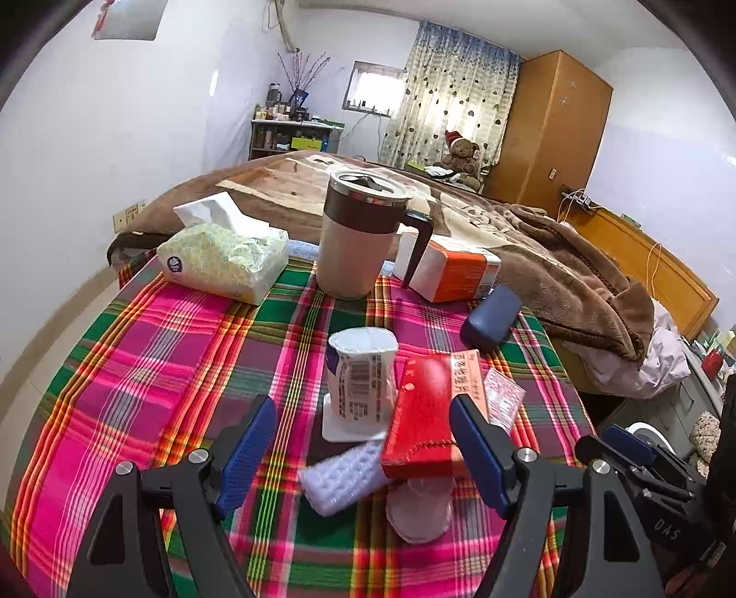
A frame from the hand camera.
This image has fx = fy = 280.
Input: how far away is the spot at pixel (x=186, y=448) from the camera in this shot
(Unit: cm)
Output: about 15.3 cm
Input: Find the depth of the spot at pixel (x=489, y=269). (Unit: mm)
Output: about 371 mm
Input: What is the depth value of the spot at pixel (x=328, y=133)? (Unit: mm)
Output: about 1870 mm
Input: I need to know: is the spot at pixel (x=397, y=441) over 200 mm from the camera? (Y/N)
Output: N
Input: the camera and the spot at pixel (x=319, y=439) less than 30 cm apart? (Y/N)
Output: Y
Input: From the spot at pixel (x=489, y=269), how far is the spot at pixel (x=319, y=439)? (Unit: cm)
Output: about 32.0 cm
